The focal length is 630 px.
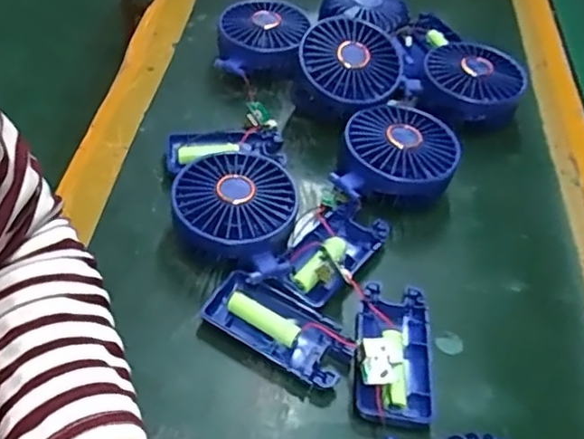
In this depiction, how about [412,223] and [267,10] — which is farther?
[267,10]

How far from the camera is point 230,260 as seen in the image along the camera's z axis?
0.423 meters

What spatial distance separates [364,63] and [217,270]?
21.3cm

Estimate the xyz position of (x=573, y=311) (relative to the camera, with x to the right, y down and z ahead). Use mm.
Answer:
(188, 61, 446)

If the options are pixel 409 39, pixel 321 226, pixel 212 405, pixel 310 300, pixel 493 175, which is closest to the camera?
pixel 212 405

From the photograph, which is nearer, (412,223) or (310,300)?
(310,300)

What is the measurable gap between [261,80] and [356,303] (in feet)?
0.820

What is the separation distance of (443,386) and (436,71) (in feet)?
0.977

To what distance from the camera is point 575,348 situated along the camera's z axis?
1.400ft

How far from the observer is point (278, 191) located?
1.455 feet

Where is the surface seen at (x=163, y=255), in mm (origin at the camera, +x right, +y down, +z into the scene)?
(-91, 25, 441)

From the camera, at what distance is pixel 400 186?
0.476 meters

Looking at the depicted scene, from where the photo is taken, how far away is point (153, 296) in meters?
0.426

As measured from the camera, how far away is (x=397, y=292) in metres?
0.439

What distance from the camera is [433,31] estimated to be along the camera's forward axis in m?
0.644

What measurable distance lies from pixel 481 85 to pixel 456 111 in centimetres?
3.3

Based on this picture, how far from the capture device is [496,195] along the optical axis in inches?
20.60

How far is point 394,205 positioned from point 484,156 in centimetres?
11.9

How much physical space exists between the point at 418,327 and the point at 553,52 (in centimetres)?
38.8

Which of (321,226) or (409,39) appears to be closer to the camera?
(321,226)

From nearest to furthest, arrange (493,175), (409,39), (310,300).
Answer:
(310,300)
(493,175)
(409,39)

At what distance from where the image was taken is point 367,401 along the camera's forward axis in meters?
0.374

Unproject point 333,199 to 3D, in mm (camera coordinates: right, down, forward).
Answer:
(31, -15, 488)
